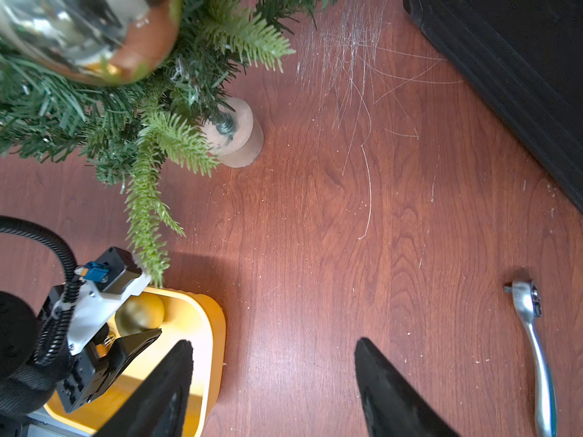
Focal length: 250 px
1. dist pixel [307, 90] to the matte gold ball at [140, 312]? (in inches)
14.3
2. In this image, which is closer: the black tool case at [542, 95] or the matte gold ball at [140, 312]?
black tool case
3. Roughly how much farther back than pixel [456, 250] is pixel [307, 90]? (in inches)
2.2
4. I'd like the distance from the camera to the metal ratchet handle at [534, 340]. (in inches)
10.1
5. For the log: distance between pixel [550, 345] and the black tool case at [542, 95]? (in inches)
8.9
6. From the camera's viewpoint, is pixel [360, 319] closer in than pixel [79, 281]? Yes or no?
No
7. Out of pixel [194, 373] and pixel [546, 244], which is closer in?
pixel [194, 373]
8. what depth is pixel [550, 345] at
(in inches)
10.5
